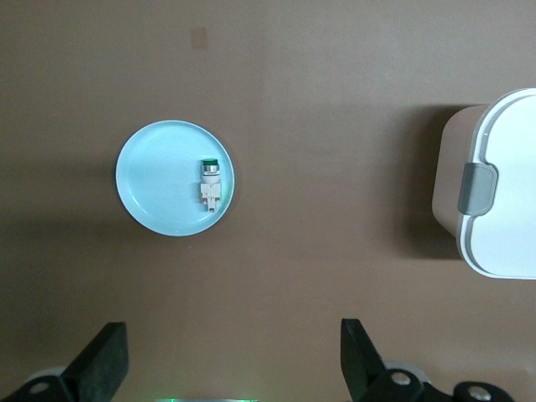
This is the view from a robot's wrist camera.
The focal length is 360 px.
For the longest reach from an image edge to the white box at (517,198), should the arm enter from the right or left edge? left
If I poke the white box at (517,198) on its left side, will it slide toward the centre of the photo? no
